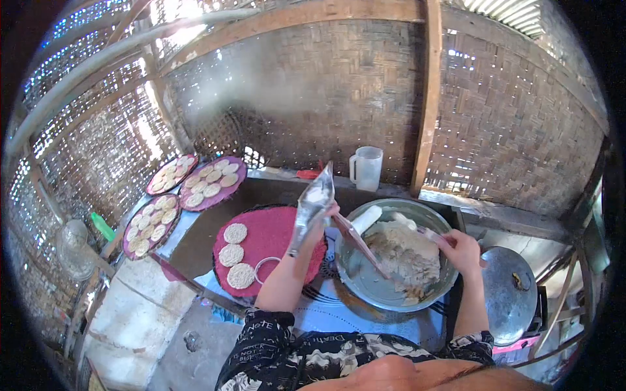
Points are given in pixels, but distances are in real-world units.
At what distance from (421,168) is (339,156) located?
374mm

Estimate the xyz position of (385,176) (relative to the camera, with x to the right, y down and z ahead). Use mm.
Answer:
(325, -89, 862)

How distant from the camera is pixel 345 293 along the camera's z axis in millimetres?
635

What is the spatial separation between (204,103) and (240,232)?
82.2 centimetres

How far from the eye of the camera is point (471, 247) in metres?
0.301

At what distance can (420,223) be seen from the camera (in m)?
0.679

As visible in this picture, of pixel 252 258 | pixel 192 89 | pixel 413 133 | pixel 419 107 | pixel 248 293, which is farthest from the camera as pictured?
pixel 192 89

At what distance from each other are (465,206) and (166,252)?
122.1 centimetres

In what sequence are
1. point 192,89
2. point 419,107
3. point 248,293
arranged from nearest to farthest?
point 248,293, point 419,107, point 192,89

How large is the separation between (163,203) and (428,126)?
1.119 metres

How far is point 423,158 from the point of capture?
64.0 centimetres

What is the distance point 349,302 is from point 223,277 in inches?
16.46

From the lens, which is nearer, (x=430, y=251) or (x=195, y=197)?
(x=430, y=251)

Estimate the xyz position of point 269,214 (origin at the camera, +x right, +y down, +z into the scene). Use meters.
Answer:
(-0.149, 0.060, 0.668)

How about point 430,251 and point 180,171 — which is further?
point 180,171

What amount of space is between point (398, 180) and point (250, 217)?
634mm

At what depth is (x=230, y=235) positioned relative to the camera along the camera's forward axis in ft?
1.974

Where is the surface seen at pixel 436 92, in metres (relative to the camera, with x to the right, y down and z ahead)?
(0.376, -0.316, 0.462)

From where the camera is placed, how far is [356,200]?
877mm

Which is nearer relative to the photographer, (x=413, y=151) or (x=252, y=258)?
(x=252, y=258)

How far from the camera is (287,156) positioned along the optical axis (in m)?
1.009

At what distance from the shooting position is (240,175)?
2.615 ft

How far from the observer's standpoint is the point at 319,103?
72.8 cm
